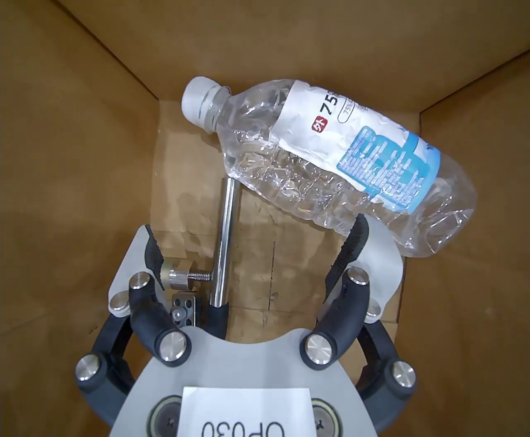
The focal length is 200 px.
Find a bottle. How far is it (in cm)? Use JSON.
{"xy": [266, 166], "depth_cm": 13.2}
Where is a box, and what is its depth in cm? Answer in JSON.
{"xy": [62, 124], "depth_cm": 10.2}
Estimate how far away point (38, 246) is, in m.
0.104
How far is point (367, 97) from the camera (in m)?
0.139
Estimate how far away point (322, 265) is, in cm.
16.4
